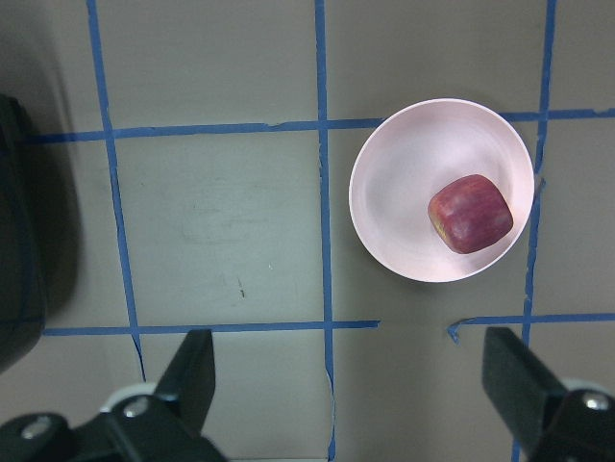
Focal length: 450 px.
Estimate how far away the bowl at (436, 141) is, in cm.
47.2
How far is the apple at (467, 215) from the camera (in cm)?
42.0
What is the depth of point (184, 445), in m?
0.078
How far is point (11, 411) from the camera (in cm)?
57.2
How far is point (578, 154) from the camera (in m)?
0.486
